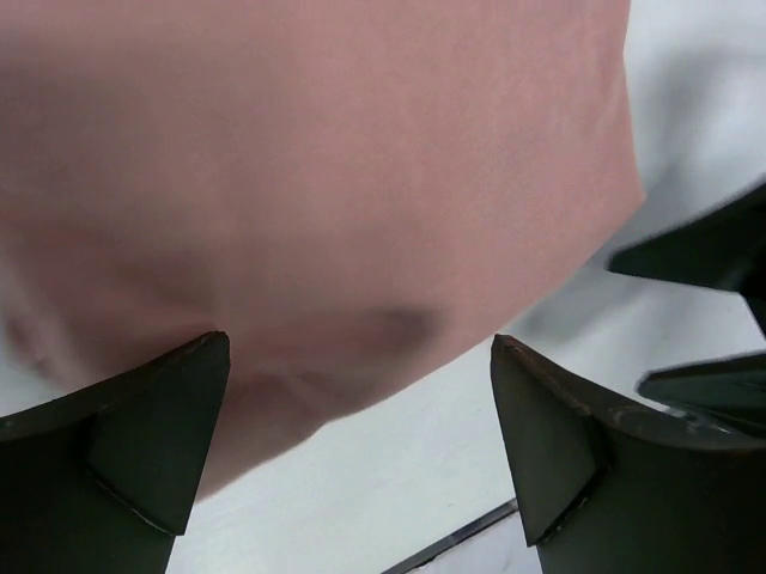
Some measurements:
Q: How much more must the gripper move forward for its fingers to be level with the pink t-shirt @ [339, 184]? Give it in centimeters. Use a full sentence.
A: Only counting the approach direction, the pink t-shirt @ [339, 184] is forward of the fingertip plane by 5.0 centimeters.
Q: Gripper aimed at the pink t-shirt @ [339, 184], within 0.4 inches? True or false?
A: false
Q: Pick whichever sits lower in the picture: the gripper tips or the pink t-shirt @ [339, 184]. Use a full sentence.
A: In the picture, the gripper tips appear lower than the pink t-shirt @ [339, 184].
